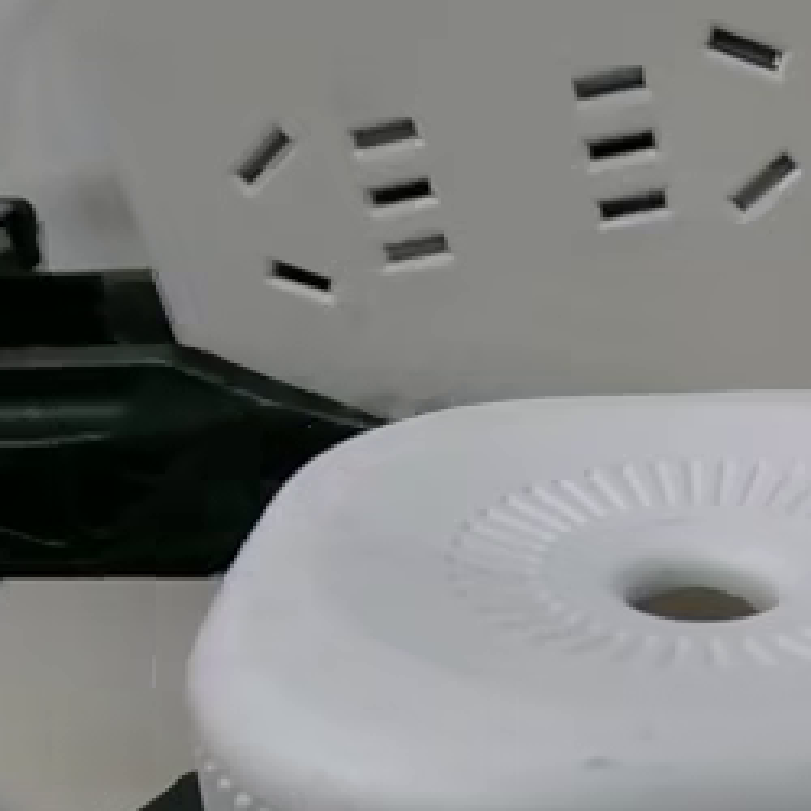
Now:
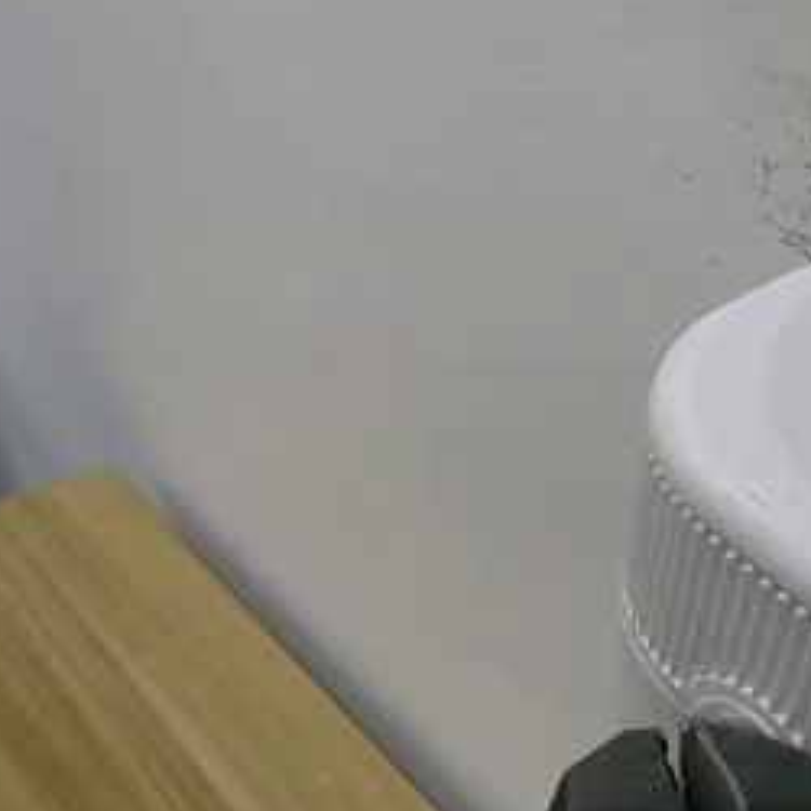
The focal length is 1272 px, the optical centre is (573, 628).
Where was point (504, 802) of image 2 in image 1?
out of view
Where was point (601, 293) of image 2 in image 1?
hidden
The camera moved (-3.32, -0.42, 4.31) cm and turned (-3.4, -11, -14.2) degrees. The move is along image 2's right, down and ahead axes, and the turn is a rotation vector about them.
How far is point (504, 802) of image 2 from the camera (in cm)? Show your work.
Match in image 1: out of view, so can't triangulate
Estimated depth ~ 38.9 cm
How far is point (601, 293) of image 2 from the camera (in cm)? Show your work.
Match in image 1: hidden, so can't triangulate
Estimated depth ~ 25.6 cm
